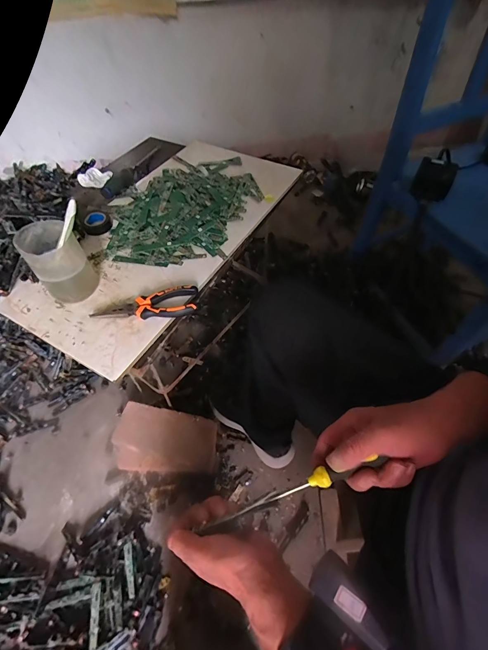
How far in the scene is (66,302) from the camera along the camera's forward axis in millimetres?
494

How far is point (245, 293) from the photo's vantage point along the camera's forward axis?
3.329 ft

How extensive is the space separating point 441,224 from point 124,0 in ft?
3.656

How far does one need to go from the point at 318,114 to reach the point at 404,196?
64.7 cm

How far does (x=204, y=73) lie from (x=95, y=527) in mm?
1330

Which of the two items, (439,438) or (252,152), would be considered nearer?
(439,438)

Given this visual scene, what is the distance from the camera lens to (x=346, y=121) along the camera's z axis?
114.8 centimetres

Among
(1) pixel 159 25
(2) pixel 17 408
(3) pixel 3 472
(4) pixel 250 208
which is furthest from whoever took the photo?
(1) pixel 159 25

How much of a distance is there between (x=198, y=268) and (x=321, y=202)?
848 millimetres

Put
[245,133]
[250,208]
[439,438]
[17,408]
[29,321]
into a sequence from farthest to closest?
1. [245,133]
2. [17,408]
3. [250,208]
4. [29,321]
5. [439,438]

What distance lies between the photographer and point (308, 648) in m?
0.252

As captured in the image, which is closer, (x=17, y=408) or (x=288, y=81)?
(x=17, y=408)

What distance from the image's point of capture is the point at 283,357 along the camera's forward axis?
490 millimetres

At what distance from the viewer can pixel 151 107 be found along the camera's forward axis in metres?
1.164

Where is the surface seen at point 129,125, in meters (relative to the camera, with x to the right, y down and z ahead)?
(-0.422, -0.730, 1.204)

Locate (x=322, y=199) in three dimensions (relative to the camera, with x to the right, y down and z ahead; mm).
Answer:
(291, -469, 1221)

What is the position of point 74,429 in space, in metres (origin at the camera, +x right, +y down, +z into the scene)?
(-0.425, 0.262, 0.822)

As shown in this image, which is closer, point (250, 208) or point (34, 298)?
point (34, 298)

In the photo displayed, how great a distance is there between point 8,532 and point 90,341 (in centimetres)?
54.3

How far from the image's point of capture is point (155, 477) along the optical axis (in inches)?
29.61

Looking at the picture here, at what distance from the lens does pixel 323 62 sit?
3.327 feet

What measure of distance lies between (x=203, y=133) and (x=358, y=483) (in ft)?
4.240

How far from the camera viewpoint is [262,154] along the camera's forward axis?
4.300ft
